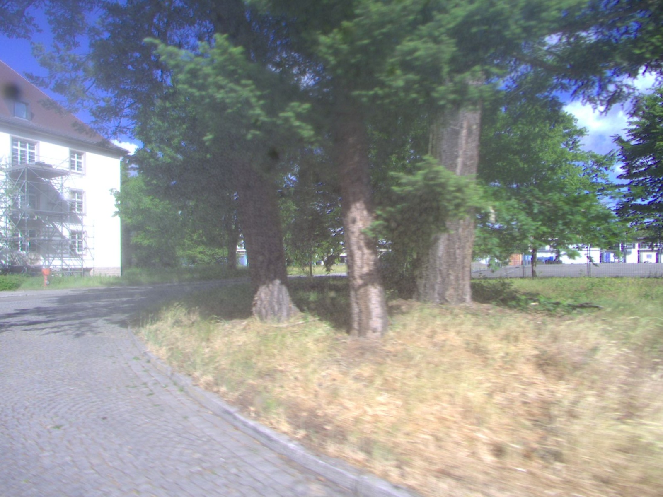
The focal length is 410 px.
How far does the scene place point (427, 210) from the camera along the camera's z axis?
549 cm

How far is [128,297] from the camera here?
58.5 ft

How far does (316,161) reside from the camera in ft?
18.1

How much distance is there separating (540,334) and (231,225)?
108 ft

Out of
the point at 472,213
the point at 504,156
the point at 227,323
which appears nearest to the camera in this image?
the point at 472,213

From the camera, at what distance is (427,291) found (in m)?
7.53

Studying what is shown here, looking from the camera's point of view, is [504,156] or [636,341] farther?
[504,156]

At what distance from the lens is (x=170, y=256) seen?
5260cm

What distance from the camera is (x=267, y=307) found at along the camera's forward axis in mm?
6772

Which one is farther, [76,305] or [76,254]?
[76,254]

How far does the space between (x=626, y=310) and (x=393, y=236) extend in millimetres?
5819

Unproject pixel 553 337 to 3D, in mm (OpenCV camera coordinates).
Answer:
(3067, 1181, 5695)

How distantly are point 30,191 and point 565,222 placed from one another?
38290 mm

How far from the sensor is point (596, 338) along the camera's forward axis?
5414 mm

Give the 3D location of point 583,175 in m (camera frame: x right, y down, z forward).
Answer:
(12.55, -3.49, 20.73)

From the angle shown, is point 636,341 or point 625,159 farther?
point 625,159

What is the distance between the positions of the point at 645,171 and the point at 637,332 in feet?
66.3

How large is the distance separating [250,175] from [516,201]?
546cm

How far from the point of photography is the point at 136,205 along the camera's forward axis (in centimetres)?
2878

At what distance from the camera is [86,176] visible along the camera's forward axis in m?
36.7

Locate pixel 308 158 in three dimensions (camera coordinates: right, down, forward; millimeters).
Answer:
(-312, -1195, 5608)

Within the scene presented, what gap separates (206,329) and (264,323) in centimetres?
105

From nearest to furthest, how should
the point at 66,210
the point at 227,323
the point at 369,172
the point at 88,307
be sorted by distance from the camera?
the point at 369,172
the point at 227,323
the point at 88,307
the point at 66,210
